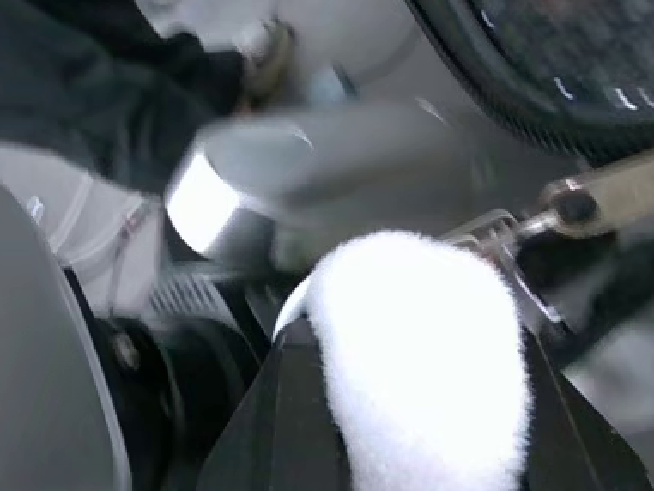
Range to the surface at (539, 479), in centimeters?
6.1 cm
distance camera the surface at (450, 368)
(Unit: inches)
2.7 in
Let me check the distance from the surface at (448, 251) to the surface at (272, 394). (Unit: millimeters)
26 mm
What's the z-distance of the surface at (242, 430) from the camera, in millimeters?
71 mm
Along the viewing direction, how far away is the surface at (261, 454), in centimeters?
6.6 cm
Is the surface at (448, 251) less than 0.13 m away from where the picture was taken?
Yes
